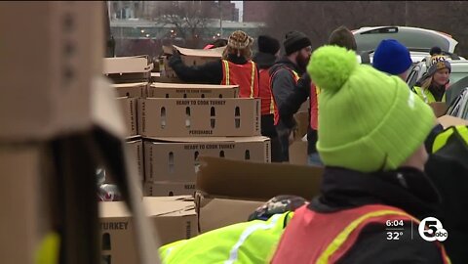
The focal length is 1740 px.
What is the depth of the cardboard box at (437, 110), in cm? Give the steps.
Endpoints: (428, 104), (446, 104)
Real size ~ 10.0 cm
Apparent size = 446 - 428 = 18 px
Distance from the camera = focal length * real size / apparent size = 1740 * 10.0 / 18 = 966.7 cm
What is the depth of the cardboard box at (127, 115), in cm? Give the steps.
Endpoints: (127, 96), (128, 136)
Real size ~ 27.0 cm
Apparent size = sqrt((128 - 127)**2 + (136 - 96)**2) = 40 px
Distance from the camera = focal length * real size / apparent size = 1740 * 27.0 / 40 = 1174.5 cm
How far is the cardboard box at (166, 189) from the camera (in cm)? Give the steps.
Endpoints: (144, 188), (195, 188)
Real size ~ 34.5 cm
Apparent size = 195 - 144 = 51 px
Distance from the camera = focal length * real size / apparent size = 1740 * 34.5 / 51 = 1177.1 cm
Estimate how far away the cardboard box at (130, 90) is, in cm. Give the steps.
Endpoints: (112, 86), (148, 83)
Real size ~ 26.8 cm
Apparent size = sqrt((148 - 112)**2 + (86 - 83)**2) = 36 px
Distance from the camera = focal length * real size / apparent size = 1740 * 26.8 / 36 = 1295.3 cm
